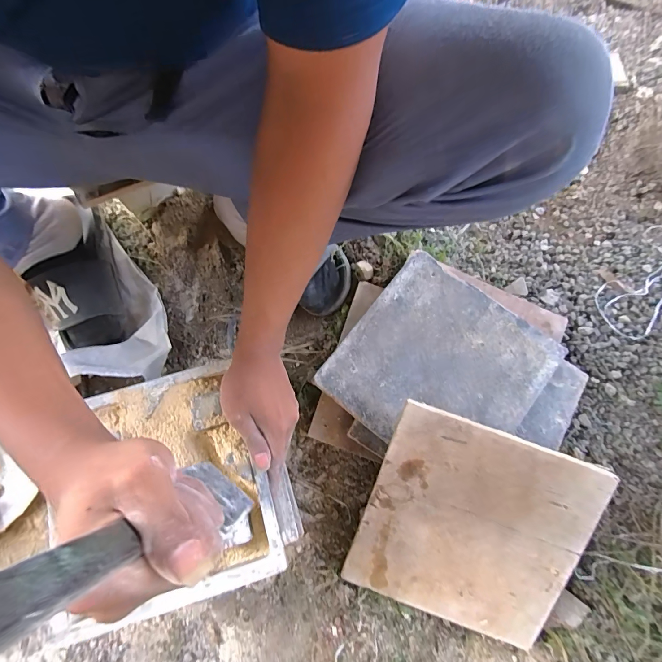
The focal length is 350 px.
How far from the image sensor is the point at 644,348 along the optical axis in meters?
0.527

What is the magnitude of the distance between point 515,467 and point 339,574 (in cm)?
26.1

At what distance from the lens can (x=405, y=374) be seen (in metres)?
0.469

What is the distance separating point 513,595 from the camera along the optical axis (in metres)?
0.419

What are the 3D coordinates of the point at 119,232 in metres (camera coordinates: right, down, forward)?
(-0.350, -0.164, 0.582)

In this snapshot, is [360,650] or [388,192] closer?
[388,192]

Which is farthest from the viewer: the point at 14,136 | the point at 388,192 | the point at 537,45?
the point at 14,136

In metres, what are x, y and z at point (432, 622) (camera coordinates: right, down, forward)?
(0.130, 0.376, 0.453)

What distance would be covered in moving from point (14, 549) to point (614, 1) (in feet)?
4.521

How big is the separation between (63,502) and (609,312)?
0.685m

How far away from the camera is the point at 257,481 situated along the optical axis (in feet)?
1.217

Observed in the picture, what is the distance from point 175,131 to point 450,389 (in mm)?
426

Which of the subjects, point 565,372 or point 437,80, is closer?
point 437,80

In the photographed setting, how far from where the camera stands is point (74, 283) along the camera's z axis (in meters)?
0.491

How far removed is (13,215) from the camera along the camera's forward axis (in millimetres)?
460

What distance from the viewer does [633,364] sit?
20.60 inches

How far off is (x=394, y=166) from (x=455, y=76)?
6.9 centimetres

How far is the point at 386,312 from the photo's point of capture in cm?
49.1

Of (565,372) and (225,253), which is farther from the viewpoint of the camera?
(225,253)

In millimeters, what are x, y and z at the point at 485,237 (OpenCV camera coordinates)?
(265, -160, 600)

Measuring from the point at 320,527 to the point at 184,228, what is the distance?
513 millimetres

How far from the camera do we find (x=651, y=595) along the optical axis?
1.439 feet

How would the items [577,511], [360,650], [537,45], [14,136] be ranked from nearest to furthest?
[537,45], [14,136], [577,511], [360,650]
